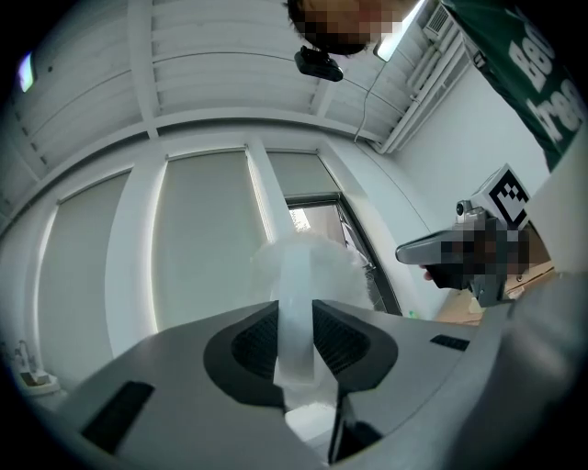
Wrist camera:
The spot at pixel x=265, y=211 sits 88.6 cm from the camera.
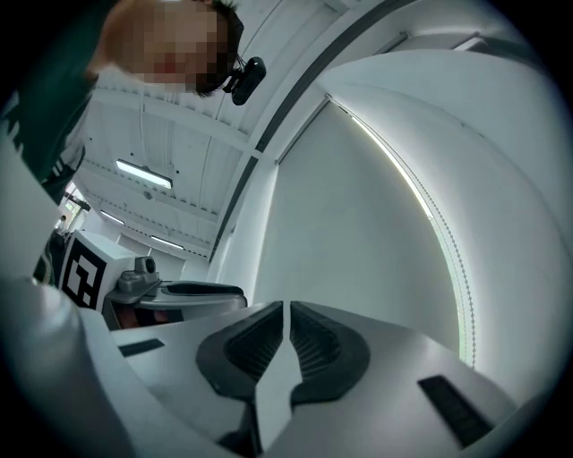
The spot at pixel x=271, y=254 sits 60.5 cm from the camera.
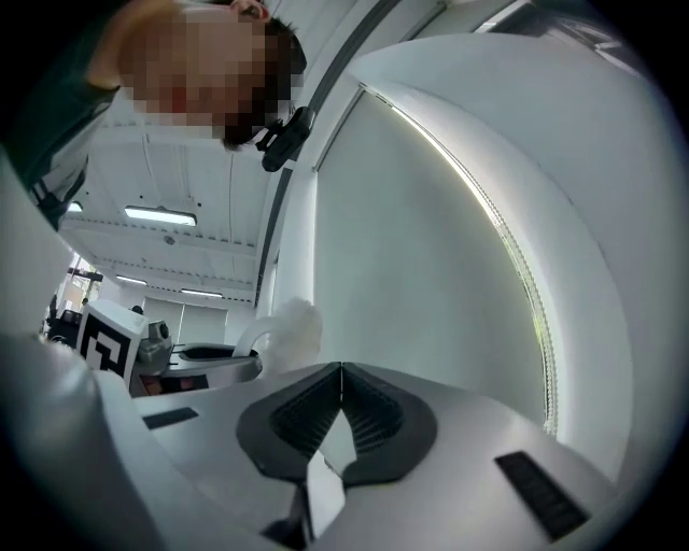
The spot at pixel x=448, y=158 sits 26.0 cm from the camera.
